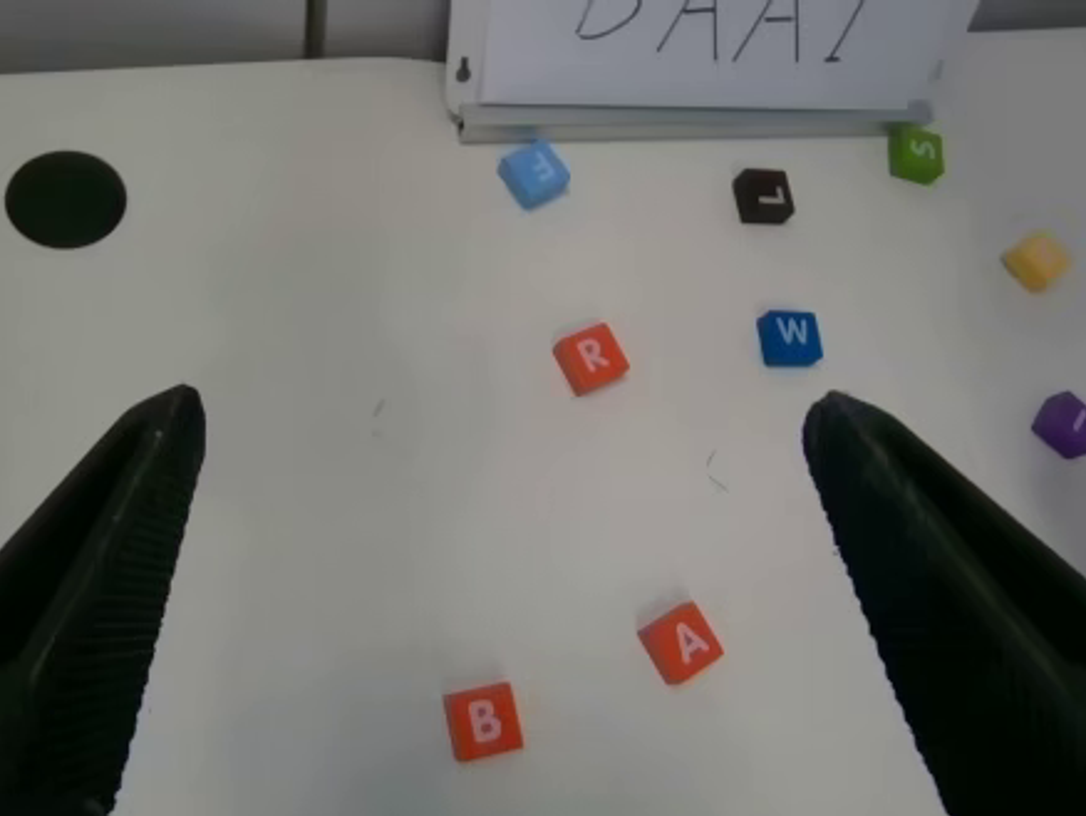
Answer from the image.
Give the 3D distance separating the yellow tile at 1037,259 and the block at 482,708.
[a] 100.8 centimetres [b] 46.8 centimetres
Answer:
b
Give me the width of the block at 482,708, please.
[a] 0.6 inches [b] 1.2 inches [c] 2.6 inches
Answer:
b
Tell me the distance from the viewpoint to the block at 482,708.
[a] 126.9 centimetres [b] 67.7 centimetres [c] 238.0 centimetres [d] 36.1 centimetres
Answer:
d
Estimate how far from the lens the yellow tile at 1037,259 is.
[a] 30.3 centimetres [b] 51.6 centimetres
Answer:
b
